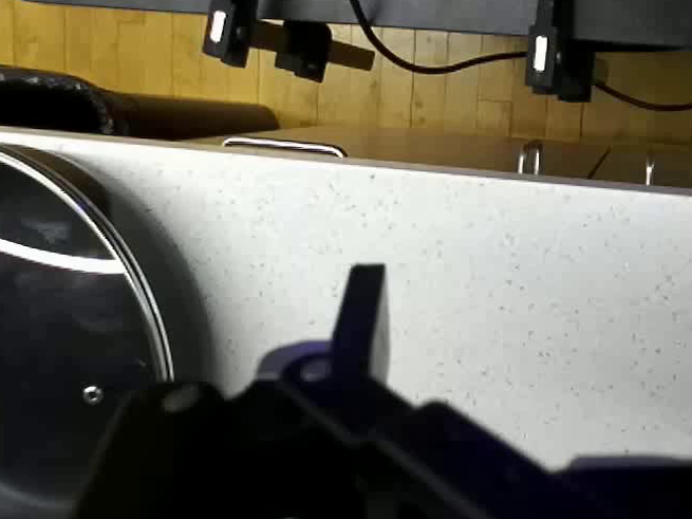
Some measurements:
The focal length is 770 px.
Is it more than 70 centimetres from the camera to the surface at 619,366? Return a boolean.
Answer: false
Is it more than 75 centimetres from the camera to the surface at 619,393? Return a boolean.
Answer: false
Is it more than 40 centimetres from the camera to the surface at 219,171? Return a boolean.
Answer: true
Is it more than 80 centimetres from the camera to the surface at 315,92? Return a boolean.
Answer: true
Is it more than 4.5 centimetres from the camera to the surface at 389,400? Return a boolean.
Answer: true
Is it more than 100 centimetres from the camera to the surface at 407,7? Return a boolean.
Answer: false
